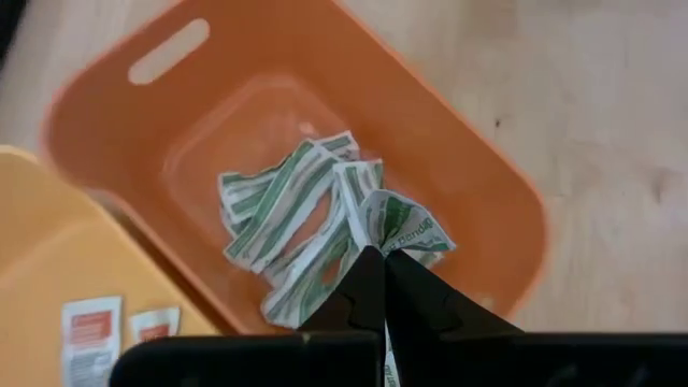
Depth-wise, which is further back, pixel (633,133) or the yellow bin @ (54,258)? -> pixel (633,133)
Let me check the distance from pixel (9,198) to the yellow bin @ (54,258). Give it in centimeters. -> 5.8
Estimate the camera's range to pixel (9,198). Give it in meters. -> 0.153
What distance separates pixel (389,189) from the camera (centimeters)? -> 21.9
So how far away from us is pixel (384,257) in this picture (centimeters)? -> 9.6
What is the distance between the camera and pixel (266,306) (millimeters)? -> 194
